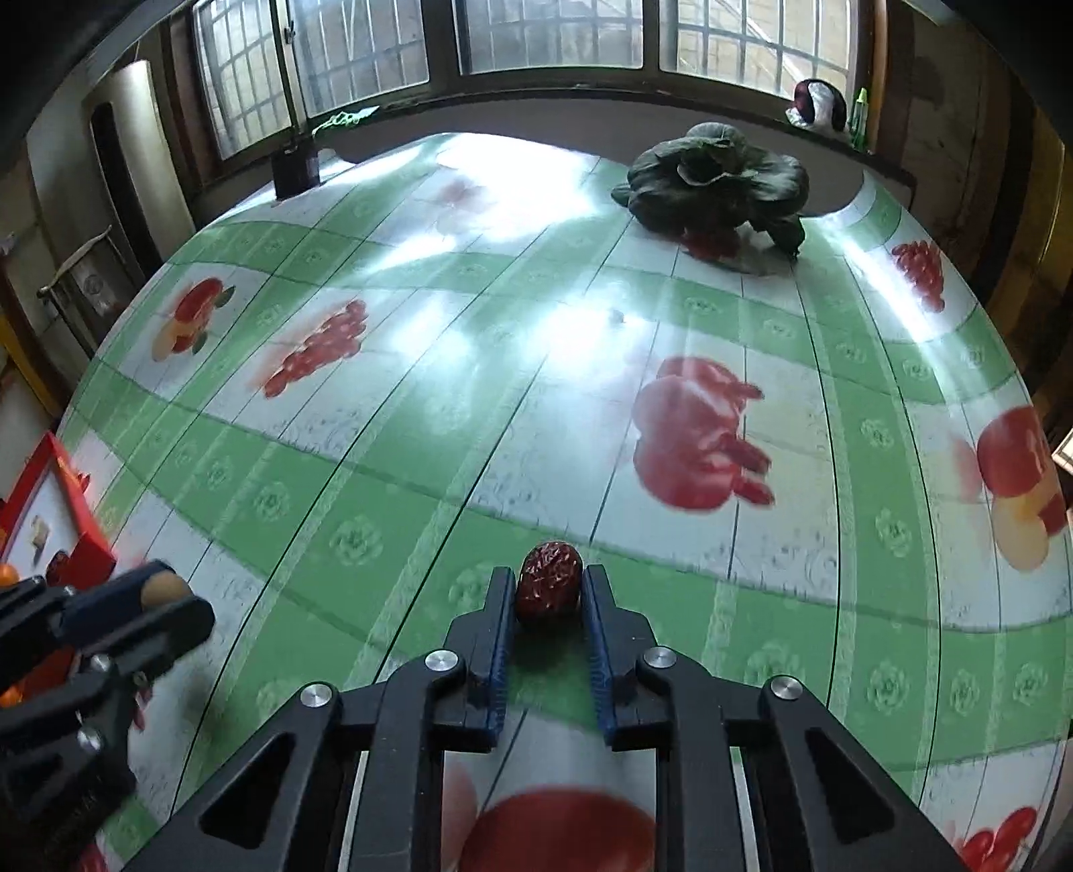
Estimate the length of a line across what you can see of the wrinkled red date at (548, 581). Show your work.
True span ≈ 2.4 cm
Edge pixels: (544, 619), (554, 540)
Span in the image = sqrt((554 - 544)^2 + (619 - 540)^2) = 80 px
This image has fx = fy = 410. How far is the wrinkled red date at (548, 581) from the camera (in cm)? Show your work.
Distance from the camera = focal length * true span / span in the image = 410 * 2.4 / 80 = 12.3 cm
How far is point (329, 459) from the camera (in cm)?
16.7
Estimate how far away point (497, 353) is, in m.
0.200
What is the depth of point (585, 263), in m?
0.255
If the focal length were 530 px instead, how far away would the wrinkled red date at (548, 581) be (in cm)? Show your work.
Distance from the camera = focal length * true span / span in the image = 530 * 2.4 / 80 = 15.9 cm
